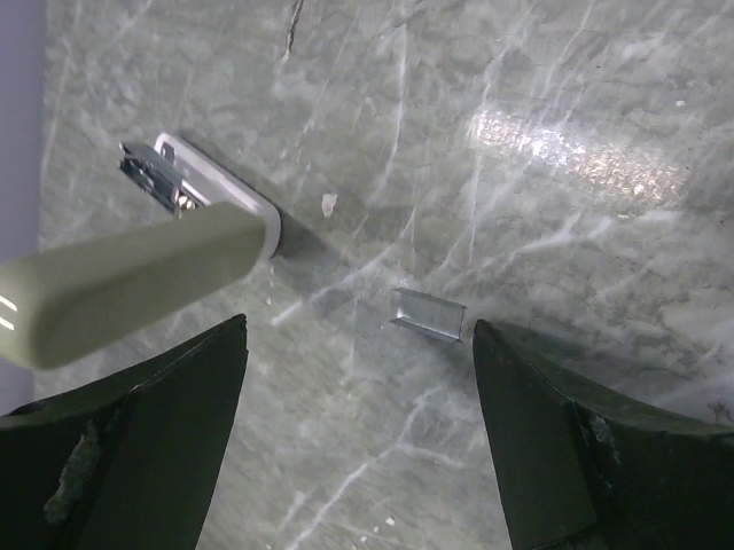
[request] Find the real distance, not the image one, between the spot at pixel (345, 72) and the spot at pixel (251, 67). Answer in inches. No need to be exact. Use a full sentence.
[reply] The segment joining the spot at pixel (345, 72) and the spot at pixel (251, 67) has a length of 2 in.
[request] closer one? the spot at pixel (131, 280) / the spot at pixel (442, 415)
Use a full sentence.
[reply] Of the spot at pixel (131, 280) and the spot at pixel (442, 415), the lower depth value goes to the spot at pixel (131, 280).
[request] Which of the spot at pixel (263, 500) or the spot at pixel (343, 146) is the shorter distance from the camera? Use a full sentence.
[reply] Between the spot at pixel (263, 500) and the spot at pixel (343, 146), the one closer to the camera is the spot at pixel (343, 146).
